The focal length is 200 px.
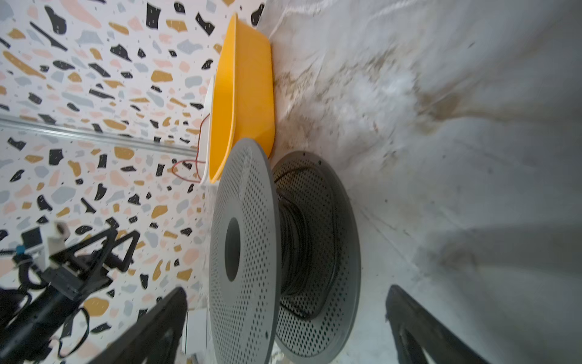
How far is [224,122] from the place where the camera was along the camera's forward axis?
41.4cm

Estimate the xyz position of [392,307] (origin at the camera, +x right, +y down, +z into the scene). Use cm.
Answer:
(4.7, 5.2, 8.9)

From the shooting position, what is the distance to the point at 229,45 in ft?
1.231

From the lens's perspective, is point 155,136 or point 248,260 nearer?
point 248,260

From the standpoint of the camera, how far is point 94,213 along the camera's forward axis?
716mm

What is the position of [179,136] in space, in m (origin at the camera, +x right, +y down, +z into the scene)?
(-0.427, -0.164, 0.825)

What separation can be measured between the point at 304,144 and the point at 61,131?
3.099ft

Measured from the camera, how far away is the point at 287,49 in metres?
0.287

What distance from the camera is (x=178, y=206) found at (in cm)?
84.4

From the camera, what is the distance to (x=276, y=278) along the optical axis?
112 mm

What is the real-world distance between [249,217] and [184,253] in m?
0.784

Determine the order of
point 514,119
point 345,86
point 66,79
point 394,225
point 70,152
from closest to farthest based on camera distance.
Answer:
1. point 514,119
2. point 394,225
3. point 345,86
4. point 66,79
5. point 70,152

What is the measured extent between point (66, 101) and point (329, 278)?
88.2 centimetres

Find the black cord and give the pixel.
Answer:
(294, 249)

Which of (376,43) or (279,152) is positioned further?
(279,152)

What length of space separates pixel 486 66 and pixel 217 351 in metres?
0.269

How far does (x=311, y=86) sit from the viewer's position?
8.80 inches

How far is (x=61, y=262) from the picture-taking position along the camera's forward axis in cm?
31.0
